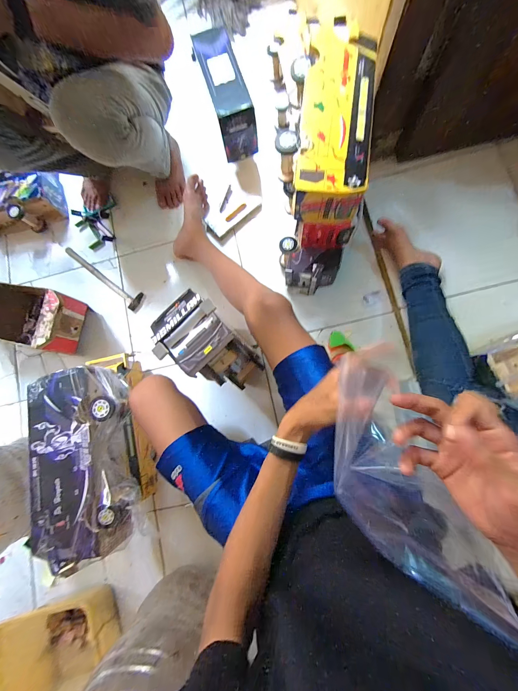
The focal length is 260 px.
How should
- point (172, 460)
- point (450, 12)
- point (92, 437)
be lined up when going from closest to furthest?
point (172, 460), point (92, 437), point (450, 12)

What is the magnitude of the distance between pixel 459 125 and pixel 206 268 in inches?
31.05

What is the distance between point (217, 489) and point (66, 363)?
0.73m

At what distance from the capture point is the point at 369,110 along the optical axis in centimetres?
49.9

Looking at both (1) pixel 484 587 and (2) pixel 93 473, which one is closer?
(1) pixel 484 587

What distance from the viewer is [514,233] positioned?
736mm

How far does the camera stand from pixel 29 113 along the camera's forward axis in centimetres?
56.5

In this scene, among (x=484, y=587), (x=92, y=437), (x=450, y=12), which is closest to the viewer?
(x=484, y=587)

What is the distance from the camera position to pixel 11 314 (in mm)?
740

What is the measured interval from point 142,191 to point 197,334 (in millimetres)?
686

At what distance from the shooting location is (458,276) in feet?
2.72

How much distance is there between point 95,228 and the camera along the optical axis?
839 mm

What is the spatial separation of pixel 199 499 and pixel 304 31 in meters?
1.23

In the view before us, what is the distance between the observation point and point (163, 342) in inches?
17.04

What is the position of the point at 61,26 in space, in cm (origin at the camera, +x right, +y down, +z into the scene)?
(-34.0, -54.7, 45.1)

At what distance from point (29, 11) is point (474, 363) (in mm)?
1050

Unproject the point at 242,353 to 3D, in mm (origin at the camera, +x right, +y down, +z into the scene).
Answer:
(-30, 14, 484)

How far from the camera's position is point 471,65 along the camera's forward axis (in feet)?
2.08

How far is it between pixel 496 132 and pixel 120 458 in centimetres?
123.9

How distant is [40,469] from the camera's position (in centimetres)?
51.7

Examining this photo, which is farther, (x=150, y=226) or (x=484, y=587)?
(x=150, y=226)

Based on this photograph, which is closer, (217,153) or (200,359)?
(200,359)

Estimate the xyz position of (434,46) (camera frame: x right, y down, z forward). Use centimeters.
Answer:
(41.3, -70.4, 61.9)
